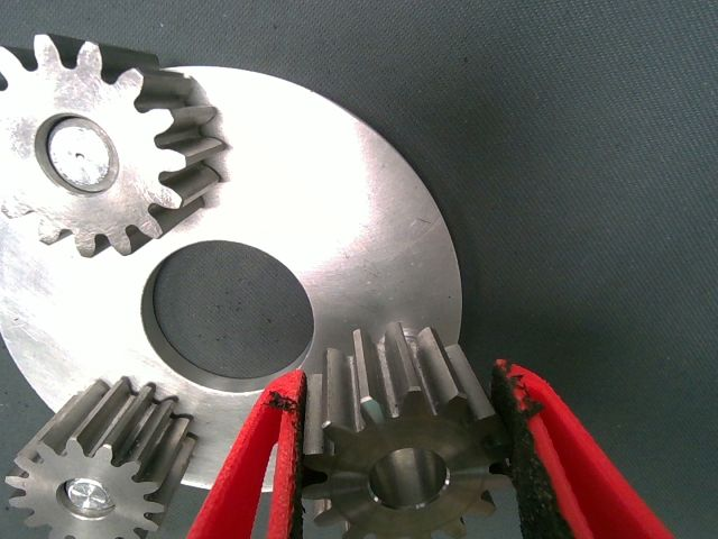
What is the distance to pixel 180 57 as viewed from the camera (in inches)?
4.23

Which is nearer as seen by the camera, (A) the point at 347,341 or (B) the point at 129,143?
(B) the point at 129,143

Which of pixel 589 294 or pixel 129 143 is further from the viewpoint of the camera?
pixel 589 294

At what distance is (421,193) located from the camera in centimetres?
11.6

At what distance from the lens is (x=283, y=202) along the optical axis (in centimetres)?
11.5

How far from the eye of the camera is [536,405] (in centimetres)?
7.7

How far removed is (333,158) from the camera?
0.111m

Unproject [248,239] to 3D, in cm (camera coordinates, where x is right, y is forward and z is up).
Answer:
(-3.2, 11.9, 0.6)

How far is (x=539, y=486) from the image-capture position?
6.8 centimetres

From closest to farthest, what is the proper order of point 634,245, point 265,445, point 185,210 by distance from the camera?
point 265,445, point 185,210, point 634,245

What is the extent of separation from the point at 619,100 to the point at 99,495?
0.177 meters

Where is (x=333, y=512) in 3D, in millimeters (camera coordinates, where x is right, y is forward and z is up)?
(-6, 86, -50)

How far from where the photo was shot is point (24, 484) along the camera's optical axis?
4.45 inches

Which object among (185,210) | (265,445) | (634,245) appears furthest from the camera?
(634,245)

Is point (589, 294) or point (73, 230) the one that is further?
point (589, 294)

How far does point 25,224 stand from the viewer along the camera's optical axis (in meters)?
0.115

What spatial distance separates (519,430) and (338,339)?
64 millimetres

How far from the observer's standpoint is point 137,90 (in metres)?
0.080

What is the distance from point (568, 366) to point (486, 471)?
71 millimetres

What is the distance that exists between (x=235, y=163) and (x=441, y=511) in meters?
0.094

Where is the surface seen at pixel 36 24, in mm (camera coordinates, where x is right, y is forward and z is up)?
(-81, 105, 58)

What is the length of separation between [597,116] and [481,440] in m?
0.091

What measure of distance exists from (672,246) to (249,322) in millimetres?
132
